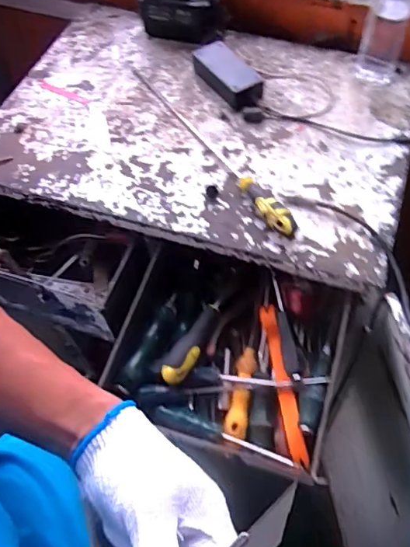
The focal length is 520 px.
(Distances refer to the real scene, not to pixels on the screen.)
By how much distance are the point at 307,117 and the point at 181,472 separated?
53.1cm

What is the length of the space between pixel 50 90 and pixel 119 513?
2.063ft

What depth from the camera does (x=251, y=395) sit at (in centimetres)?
66.5

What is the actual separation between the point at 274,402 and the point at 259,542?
32.8 centimetres

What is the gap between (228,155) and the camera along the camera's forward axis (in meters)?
0.70

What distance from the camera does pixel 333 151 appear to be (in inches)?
27.47

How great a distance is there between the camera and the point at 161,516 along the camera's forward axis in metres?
0.35

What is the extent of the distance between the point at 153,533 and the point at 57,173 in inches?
19.35

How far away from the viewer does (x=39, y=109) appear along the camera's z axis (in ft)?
2.50

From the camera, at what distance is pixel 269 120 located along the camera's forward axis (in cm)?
72.7

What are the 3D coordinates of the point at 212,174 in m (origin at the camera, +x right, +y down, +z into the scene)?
(0.011, -0.135, 0.690)

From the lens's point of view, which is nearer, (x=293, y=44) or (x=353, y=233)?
(x=353, y=233)

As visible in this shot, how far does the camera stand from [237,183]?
672 millimetres

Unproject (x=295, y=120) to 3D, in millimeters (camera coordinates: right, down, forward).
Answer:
(131, -223, 729)

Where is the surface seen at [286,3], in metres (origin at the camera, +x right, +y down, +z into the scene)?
(0.128, -0.427, 0.780)

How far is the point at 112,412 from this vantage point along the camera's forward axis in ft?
1.30

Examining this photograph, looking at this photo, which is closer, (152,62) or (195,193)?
(195,193)

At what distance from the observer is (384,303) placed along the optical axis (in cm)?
61.5

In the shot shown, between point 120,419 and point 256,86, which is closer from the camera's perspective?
point 120,419

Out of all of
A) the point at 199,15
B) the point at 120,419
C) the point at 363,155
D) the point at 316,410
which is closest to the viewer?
the point at 120,419

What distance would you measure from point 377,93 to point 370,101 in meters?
0.03

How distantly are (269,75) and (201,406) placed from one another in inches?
19.37

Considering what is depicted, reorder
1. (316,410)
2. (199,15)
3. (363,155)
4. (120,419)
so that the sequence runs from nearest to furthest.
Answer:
1. (120,419)
2. (316,410)
3. (363,155)
4. (199,15)
